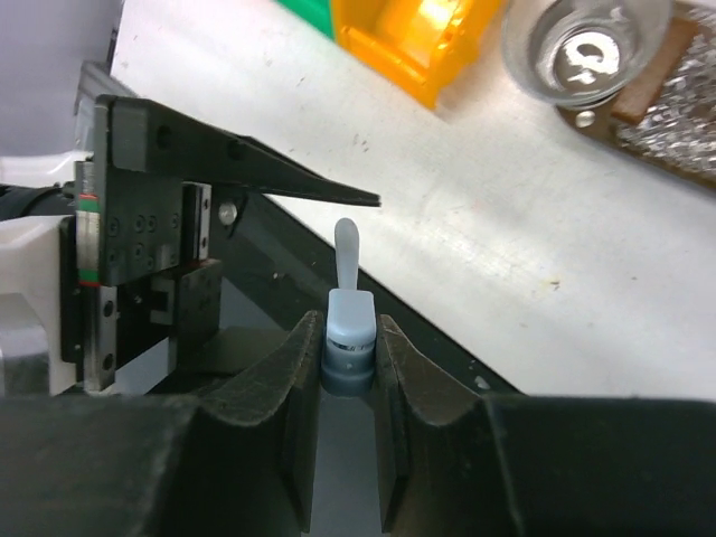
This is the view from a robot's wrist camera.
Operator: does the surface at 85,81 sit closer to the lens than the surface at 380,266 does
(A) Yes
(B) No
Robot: (B) No
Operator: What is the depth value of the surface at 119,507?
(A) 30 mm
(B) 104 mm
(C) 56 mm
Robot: (A) 30 mm
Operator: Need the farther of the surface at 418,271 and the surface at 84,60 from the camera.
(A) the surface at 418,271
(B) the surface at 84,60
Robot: (B) the surface at 84,60
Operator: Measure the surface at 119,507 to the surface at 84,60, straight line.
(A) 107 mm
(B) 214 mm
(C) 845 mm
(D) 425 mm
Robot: (C) 845 mm
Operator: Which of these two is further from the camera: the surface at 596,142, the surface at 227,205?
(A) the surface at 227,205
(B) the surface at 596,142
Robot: (A) the surface at 227,205
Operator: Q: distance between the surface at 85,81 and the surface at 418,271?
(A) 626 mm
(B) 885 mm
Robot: (A) 626 mm
